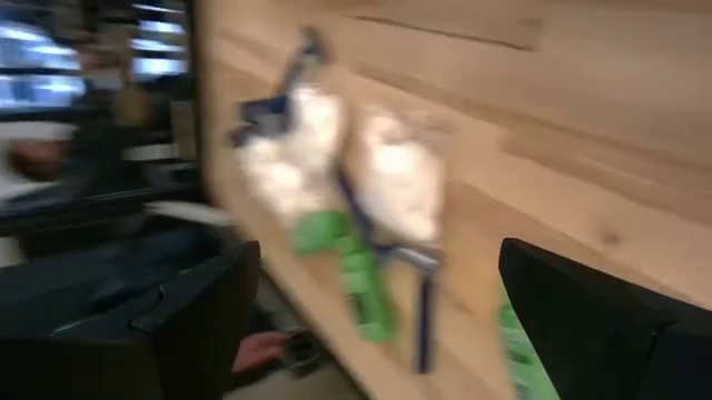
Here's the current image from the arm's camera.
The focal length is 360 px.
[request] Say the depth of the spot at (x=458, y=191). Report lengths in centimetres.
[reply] 26.4 centimetres
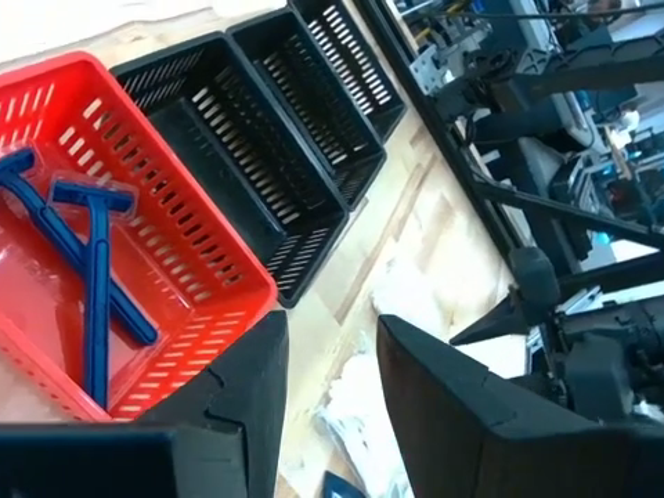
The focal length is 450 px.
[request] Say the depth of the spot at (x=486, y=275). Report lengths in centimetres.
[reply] 68.8 centimetres
